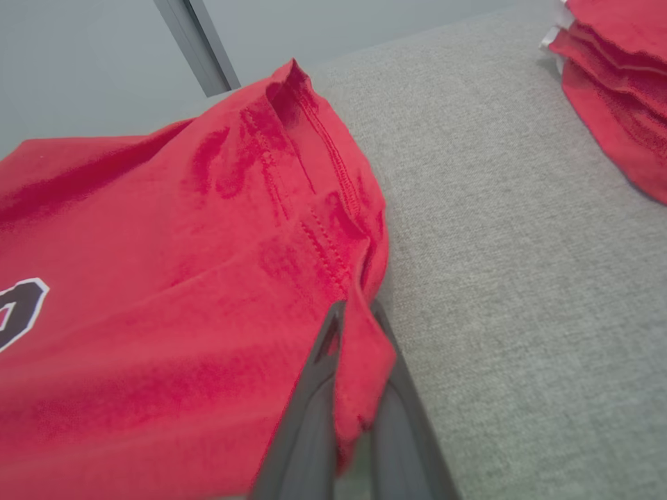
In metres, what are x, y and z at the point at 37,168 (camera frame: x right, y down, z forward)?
(-0.163, -0.045, 0.195)

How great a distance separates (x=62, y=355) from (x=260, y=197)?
97 millimetres

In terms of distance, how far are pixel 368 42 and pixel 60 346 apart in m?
0.60

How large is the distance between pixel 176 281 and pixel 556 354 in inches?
5.30

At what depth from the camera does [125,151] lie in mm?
204

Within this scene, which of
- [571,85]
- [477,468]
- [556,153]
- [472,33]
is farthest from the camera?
[472,33]

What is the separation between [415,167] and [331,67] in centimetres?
16.6

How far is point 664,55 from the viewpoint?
122 millimetres

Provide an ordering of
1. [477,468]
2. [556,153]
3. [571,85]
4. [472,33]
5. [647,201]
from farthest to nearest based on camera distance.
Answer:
[472,33], [571,85], [556,153], [647,201], [477,468]

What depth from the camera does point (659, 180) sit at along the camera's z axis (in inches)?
4.59

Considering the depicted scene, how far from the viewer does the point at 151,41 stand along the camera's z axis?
21.67 inches

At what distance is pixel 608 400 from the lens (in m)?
0.08

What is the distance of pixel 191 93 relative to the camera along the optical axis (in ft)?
1.99

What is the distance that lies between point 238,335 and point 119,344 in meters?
0.04

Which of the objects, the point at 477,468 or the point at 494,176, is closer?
the point at 477,468

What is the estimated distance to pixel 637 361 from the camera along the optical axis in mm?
87

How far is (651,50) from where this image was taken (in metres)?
0.13

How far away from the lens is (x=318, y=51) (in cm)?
57.8

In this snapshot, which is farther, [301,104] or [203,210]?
[301,104]

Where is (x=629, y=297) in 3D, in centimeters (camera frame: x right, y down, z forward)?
(9.1, 1.4, 9.9)

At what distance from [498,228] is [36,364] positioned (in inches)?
7.03

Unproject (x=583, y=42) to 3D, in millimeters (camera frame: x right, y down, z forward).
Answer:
(120, -100, 163)

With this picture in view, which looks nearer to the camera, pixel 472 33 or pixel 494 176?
pixel 494 176
